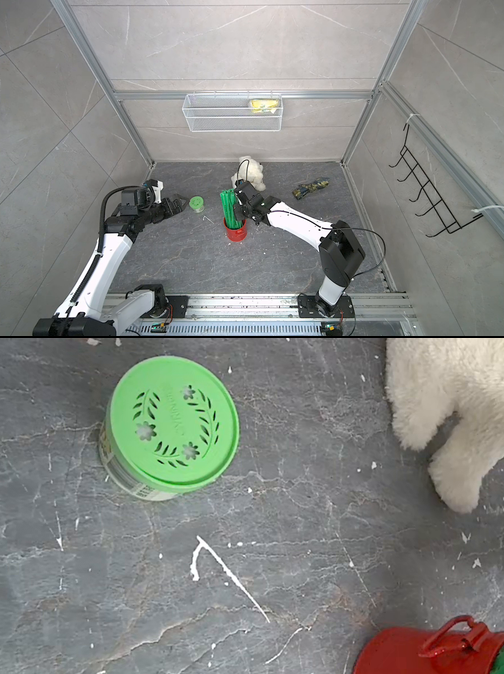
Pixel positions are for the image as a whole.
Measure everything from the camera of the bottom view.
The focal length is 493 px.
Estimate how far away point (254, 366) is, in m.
0.35
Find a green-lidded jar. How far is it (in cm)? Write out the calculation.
Location: (173, 423)
Endpoints: (145, 360), (187, 492)
Apparent span = sqrt((187 - 145)**2 + (492 - 360)**2) = 139 px
True span ~ 6.7 cm
Distance = focal length * true span / apparent span = 493 * 6.7 / 139 = 23.8 cm
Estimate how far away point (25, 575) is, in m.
0.25
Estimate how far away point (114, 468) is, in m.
0.27
